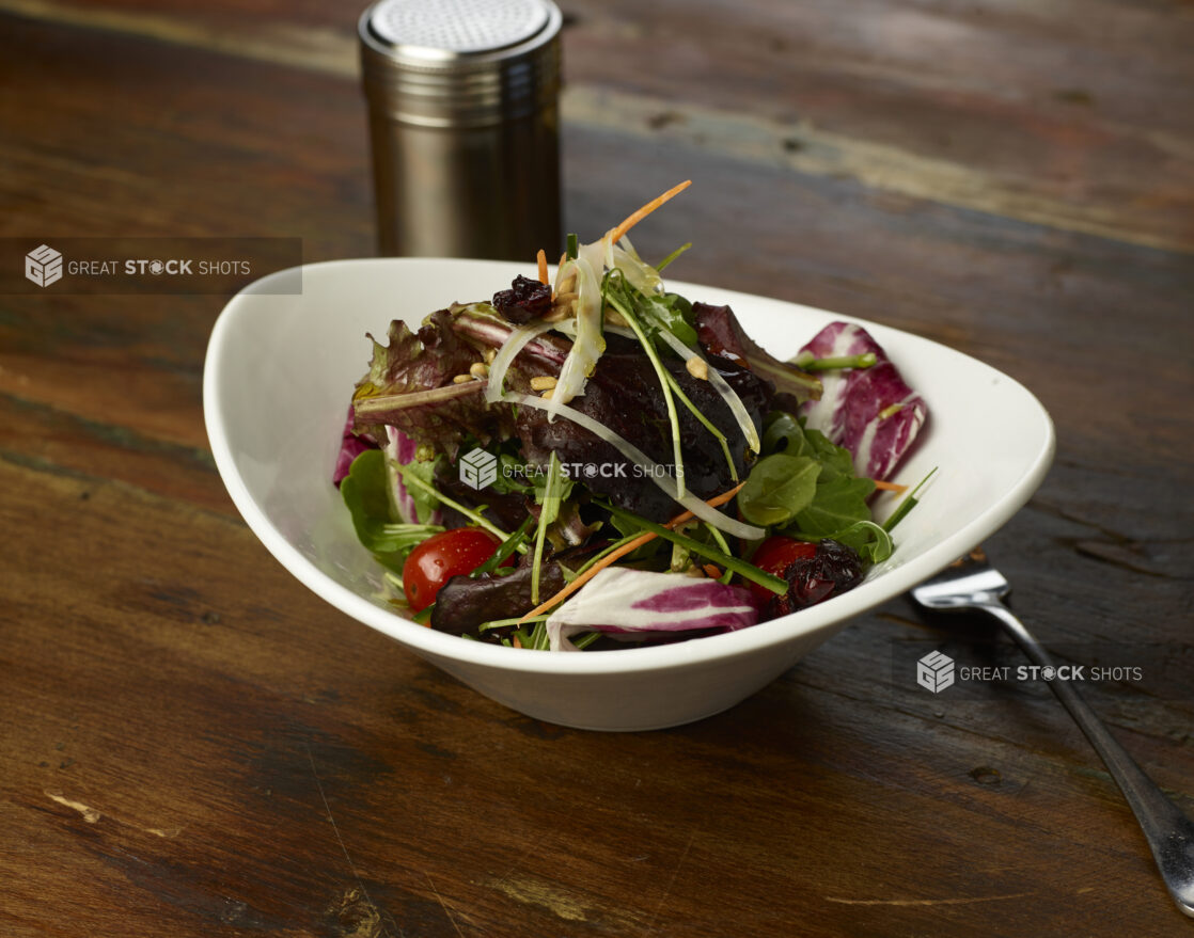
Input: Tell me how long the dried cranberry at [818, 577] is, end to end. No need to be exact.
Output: 29 mm
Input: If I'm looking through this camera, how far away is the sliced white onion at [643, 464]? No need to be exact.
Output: 506 mm
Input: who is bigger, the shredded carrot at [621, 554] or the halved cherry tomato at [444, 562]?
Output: the shredded carrot
